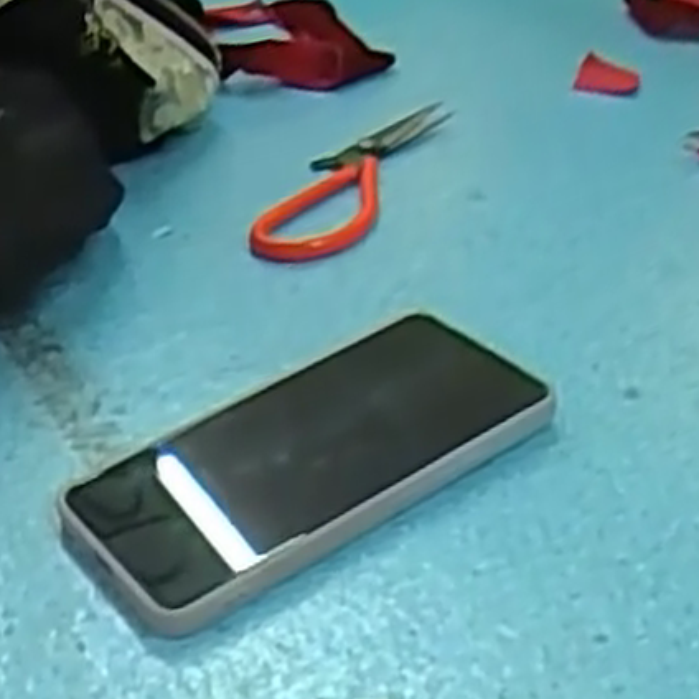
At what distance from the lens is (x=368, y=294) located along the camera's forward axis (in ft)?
1.757

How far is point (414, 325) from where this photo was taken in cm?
49.6

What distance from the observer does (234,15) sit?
0.824 meters

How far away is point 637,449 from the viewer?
45.2 centimetres

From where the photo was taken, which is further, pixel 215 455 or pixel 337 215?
pixel 337 215

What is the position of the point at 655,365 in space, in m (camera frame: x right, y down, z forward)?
(0.112, 0.005, 0.491)

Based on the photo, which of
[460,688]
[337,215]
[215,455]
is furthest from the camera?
[337,215]

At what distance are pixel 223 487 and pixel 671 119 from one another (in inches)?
13.37

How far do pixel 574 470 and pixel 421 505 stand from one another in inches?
2.12

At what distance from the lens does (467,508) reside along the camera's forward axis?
0.436 meters

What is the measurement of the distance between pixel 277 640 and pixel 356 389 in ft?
0.352

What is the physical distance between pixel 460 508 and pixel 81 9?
31.6 centimetres

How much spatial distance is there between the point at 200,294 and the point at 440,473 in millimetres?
163

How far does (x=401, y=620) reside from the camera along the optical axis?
0.395 metres

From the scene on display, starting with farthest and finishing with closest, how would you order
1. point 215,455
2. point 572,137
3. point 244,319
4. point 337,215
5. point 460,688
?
point 572,137 → point 337,215 → point 244,319 → point 215,455 → point 460,688

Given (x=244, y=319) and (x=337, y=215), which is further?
(x=337, y=215)

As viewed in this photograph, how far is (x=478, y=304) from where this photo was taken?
0.526 metres

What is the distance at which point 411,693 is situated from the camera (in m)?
0.374

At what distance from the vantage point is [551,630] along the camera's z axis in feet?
1.278

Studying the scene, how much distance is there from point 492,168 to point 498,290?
0.117 m

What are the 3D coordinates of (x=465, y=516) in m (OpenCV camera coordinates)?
(0.037, 0.054, 0.433)

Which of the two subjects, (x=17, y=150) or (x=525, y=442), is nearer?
(x=525, y=442)

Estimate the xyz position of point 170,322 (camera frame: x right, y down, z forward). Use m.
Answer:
(-0.075, -0.011, 0.542)
